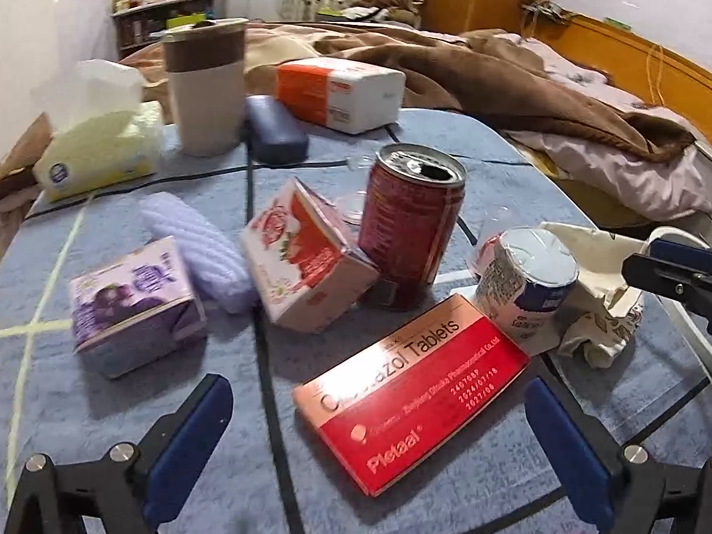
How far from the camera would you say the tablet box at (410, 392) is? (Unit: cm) Approximately 15.5 centimetres.
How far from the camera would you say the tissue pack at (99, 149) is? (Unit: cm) Approximately 24.0 centimetres.
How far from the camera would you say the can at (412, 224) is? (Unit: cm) Approximately 17.2 centimetres.
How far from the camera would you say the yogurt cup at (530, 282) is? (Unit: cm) Approximately 16.0 centimetres.
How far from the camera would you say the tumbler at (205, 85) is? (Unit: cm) Approximately 26.5 centimetres.
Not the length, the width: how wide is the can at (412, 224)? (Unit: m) Probably around 0.048 metres.
